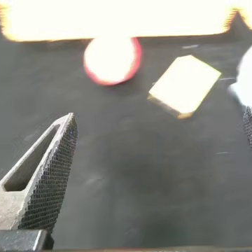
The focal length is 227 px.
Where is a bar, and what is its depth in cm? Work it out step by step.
Position in the image: (185, 84)
Endpoints: (166, 70), (204, 98)
Size in the image = √((204 − 166)² + (98 − 70)²) = 47 px
True size ≈ 8.0 cm
Depth = focal length × true size / size in the image = 227 × 8.0 / 47 = 38.6 cm
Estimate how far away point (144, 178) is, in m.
0.292
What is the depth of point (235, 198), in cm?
29.8
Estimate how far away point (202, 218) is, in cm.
28.0
